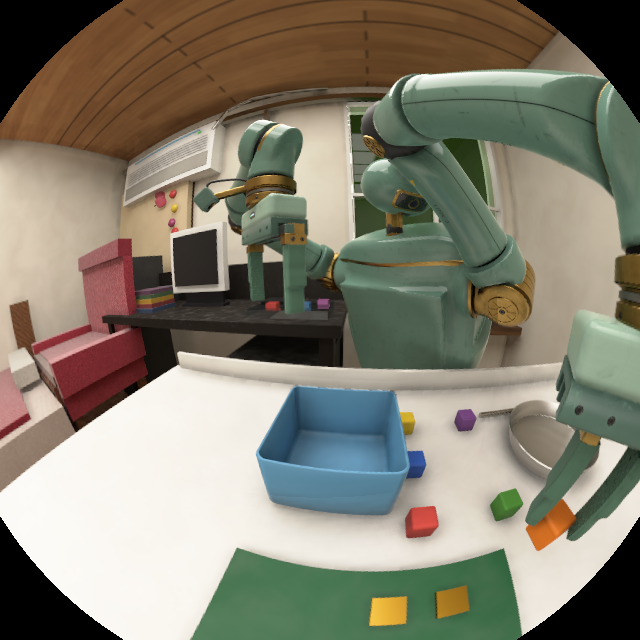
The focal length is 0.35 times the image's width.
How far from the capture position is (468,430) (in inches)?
10.25

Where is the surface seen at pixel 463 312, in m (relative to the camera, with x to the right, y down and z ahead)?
(0.258, -0.013, 0.350)

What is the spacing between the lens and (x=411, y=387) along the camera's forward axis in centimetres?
39.3

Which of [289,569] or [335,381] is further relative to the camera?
[335,381]

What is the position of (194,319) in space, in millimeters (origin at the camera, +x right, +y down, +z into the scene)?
(-599, -2, 967)

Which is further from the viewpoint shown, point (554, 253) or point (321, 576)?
point (554, 253)

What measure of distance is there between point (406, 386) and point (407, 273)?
215 millimetres

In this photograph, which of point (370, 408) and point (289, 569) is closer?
point (289, 569)

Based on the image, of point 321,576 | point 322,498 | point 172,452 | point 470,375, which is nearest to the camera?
point 321,576

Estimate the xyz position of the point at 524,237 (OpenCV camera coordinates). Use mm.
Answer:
(1632, -658, 1194)

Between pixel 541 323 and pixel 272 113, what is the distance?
2.772 m

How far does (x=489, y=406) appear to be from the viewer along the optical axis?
30.6 centimetres

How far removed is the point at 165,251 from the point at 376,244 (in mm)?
2210

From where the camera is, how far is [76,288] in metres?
1.417

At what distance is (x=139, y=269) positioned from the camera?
4.585 ft

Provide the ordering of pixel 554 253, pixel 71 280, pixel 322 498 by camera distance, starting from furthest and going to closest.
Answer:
pixel 71 280 → pixel 554 253 → pixel 322 498

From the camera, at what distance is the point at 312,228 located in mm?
1624

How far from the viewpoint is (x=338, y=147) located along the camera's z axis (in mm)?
1417

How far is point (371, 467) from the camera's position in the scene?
0.742 ft

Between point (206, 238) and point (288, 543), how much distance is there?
4.460ft

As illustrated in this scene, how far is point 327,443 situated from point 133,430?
12.39 inches

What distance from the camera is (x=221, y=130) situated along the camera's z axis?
4.714ft

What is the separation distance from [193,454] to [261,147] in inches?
15.81
